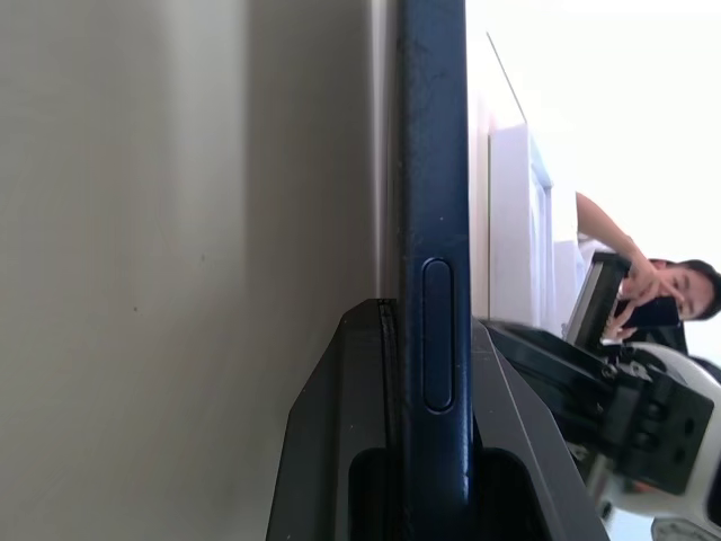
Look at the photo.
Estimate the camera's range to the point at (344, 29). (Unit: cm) Close to 13.7 cm.
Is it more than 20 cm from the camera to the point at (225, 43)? no
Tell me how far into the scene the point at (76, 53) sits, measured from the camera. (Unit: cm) Roughly 7.0 cm.
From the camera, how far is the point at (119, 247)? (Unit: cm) About 7.5 cm.
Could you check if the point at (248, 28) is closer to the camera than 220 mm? yes
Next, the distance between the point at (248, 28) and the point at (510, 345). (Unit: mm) Straight line: 118 mm.
